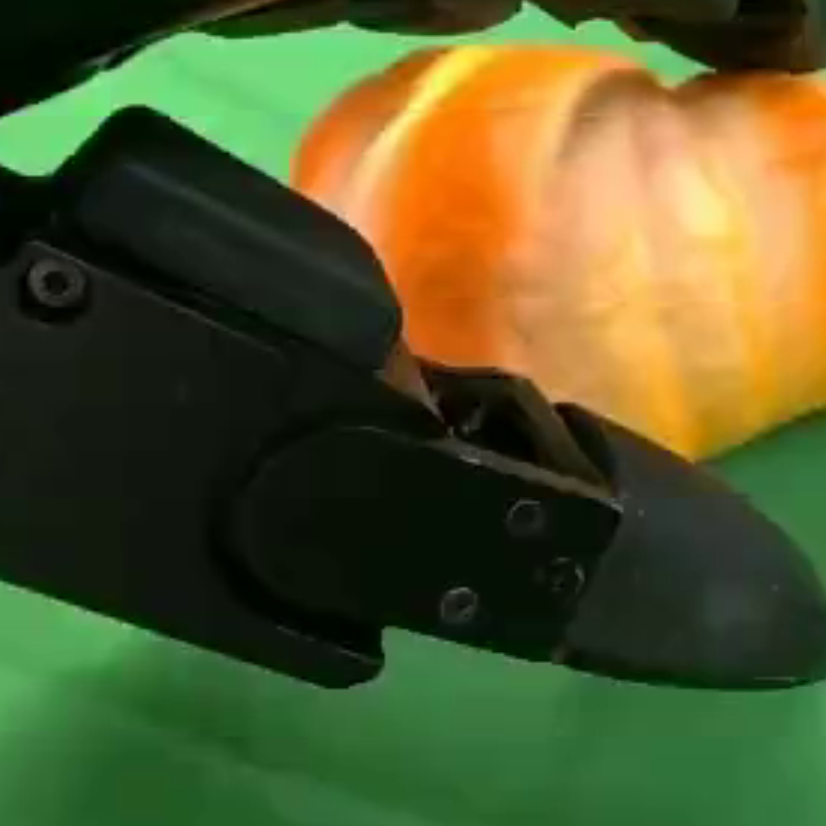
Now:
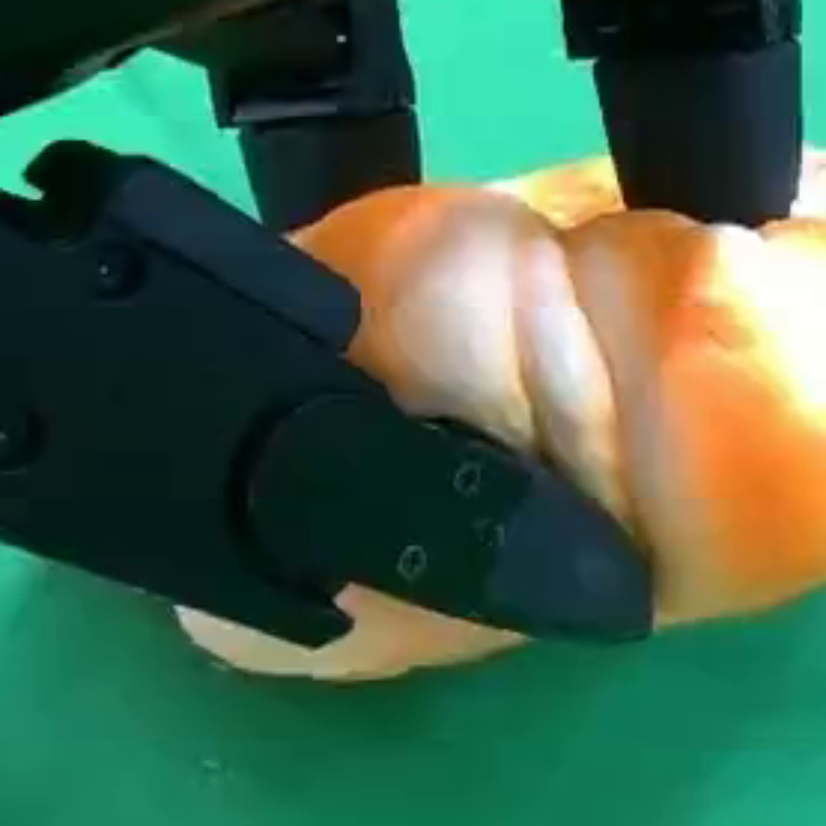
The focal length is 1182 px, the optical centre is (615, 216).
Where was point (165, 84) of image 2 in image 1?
[209, 55]
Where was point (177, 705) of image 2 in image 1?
hidden
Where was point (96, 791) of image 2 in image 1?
hidden
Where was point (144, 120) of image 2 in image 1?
[198, 90]
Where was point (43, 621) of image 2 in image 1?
hidden
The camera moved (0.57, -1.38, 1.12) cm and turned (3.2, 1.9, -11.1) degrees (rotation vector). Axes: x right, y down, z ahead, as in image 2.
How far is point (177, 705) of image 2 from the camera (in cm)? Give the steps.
In image 1: hidden, so can't triangulate
Depth by eye: about 14.5 cm
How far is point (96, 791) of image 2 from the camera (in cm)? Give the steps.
In image 1: hidden, so can't triangulate
Depth by eye: about 13.5 cm
